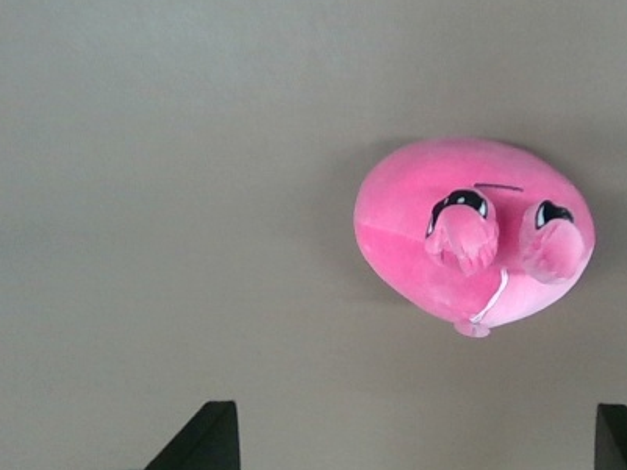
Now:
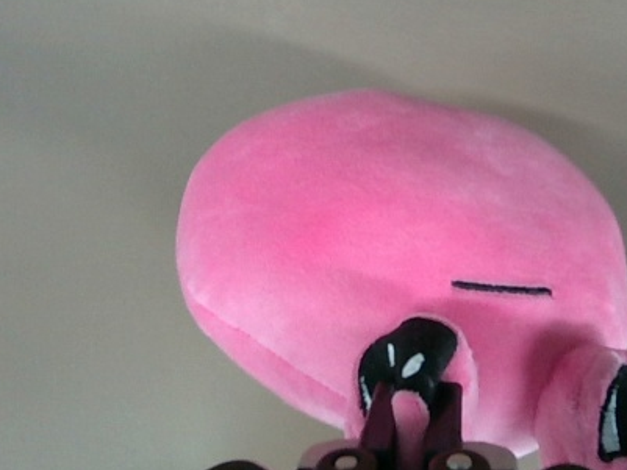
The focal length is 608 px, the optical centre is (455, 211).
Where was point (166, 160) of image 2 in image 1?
[307, 260]
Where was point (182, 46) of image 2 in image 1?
[306, 175]
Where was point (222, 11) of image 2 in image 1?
[331, 145]
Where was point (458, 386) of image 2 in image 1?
moved
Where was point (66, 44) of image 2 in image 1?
[225, 195]
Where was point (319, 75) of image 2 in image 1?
hidden
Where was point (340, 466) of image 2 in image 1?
on the gripper
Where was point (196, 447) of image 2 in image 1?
out of view
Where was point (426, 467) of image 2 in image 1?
on the gripper
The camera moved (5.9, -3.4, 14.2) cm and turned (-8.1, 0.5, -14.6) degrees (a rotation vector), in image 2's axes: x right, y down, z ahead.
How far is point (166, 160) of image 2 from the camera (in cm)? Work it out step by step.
Match in image 1: (307, 260)
Lens distortion: small
With the camera's turn undone = (307, 260) rotated by (8.1, -0.5, 14.6) degrees = (304, 135)
Shift in x = 304 − 166 = 138 px
Pixels from centre = 304 − 455 = -151 px
Depth = (focal length × move right − pixels from centre × move ahead) / shift = (608 × 5.9 − (-151) × 14.2) / 138 = (3587.2 − (-2144.2)) / 138 = 5731.4 / 138 = 41.5 cm
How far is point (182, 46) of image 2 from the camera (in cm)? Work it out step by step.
Match in image 1: (306, 175)
Lens distortion: small
With the camera's turn undone = (306, 175) rotated by (8.1, -0.5, 14.6) degrees = (322, 50)
Shift in x = 322 − 182 = 140 px
Pixels from centre = 322 − 455 = -133 px
Depth = (focal length × move right − pixels from centre × move ahead) / shift = (608 × 5.9 − (-133) × 14.2) / 140 = (3587.2 − (-1888.6)) / 140 = 5475.8 / 140 = 39.1 cm
